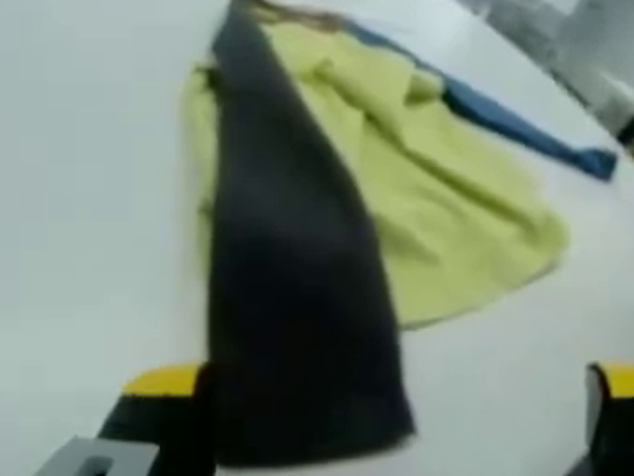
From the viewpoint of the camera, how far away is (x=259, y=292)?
15.6cm

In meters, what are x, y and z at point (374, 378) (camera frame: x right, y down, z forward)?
(0.024, 0.063, 0.158)

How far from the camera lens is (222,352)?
0.146m

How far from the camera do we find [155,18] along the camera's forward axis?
0.319m

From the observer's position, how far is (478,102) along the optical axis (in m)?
0.390

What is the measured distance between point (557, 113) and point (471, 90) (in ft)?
0.813

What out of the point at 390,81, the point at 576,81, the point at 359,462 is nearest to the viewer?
the point at 359,462

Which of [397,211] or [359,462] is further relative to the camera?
[397,211]

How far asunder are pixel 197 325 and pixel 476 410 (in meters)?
0.140

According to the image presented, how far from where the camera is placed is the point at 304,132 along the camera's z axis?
0.697 ft

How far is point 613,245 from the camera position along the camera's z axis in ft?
1.009

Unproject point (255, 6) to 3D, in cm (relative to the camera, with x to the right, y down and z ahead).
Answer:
(-8.6, -26.8, 37.9)

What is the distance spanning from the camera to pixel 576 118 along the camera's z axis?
0.567 metres

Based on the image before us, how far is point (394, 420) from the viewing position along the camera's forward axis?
0.493 feet

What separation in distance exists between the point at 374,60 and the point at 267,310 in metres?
0.263

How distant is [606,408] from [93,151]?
26.6cm

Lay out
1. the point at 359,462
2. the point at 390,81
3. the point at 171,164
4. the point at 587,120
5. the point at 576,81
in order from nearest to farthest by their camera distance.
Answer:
the point at 359,462 → the point at 171,164 → the point at 390,81 → the point at 587,120 → the point at 576,81

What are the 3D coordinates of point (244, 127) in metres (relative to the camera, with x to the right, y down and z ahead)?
(-0.046, -0.066, 0.218)

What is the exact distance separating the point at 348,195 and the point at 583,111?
753mm

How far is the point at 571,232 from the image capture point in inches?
11.60

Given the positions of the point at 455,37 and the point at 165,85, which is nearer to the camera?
the point at 165,85

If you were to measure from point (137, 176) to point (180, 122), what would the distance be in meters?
0.057

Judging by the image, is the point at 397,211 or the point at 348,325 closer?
the point at 348,325
